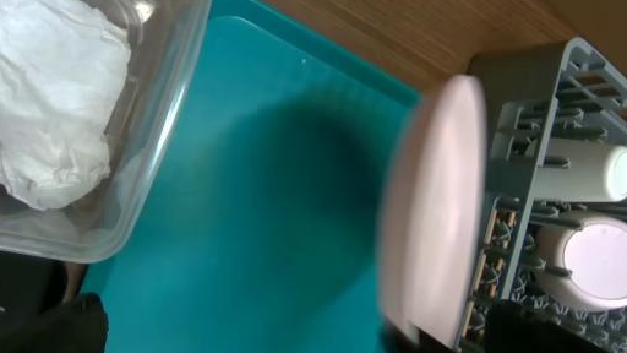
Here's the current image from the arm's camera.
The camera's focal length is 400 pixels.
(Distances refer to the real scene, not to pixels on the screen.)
<question>How distant is point (81, 347) from point (491, 144)?</question>
<answer>0.408 m</answer>
<question>Verify: point (250, 205) has smaller depth from the camera than point (86, 208). (Y/N)</question>
<answer>N</answer>
<question>Depth to point (18, 269), please.</question>
<answer>0.257 m</answer>
<question>is point (3, 200) closer than 0.5 m to the camera
(Y/N)</question>
<answer>Y</answer>
<question>In this photo, does point (491, 144) lie less than 0.3 m from the point the shot was taken from? (Y/N)</question>
<answer>N</answer>
<question>Which would the camera see as farther away: point (81, 347) or point (475, 348)?</question>
<answer>point (475, 348)</answer>
